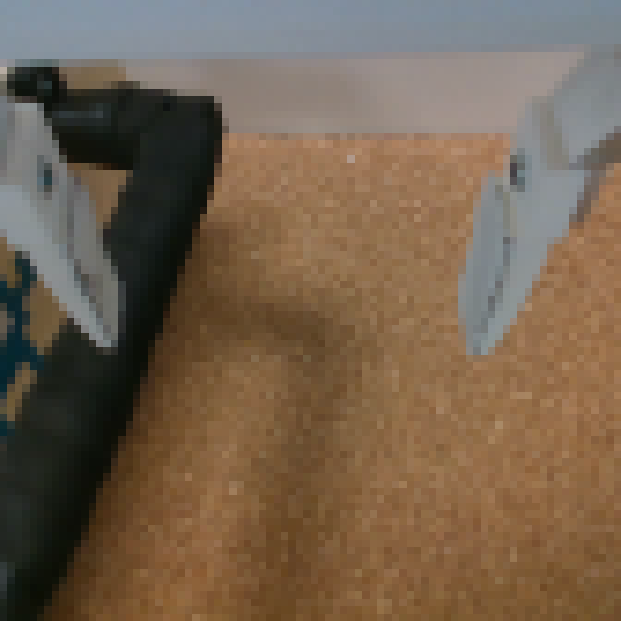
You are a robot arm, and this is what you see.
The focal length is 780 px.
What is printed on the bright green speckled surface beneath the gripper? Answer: The speckled surface is brown, not green, and nothing appears printed on it.
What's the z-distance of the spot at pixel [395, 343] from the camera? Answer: 42.5 centimetres
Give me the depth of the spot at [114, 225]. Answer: 27.0 centimetres
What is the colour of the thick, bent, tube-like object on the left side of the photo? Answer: Black.
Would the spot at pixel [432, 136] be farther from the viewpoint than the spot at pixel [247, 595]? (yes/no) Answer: yes
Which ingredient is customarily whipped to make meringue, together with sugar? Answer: Egg whites.
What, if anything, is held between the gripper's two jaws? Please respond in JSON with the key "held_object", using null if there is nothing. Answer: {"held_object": null}
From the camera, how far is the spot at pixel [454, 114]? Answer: 49.9 centimetres
